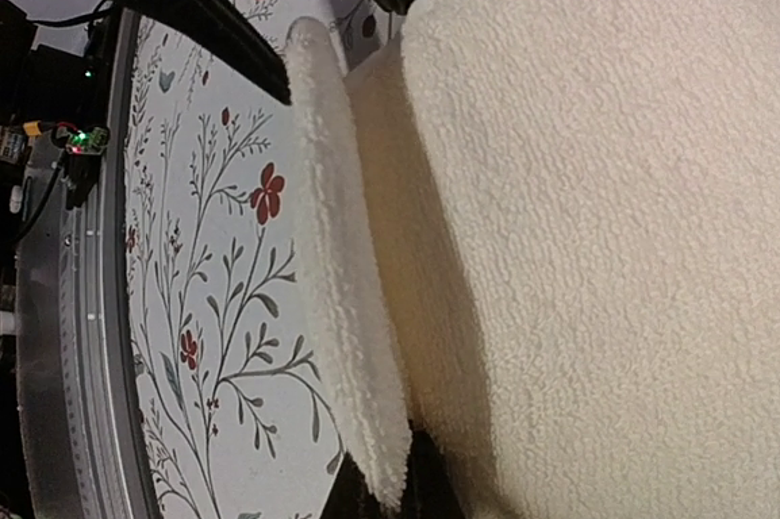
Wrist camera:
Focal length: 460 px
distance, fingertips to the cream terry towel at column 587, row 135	8 cm
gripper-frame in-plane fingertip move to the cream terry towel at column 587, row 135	3 cm right and 7 cm up
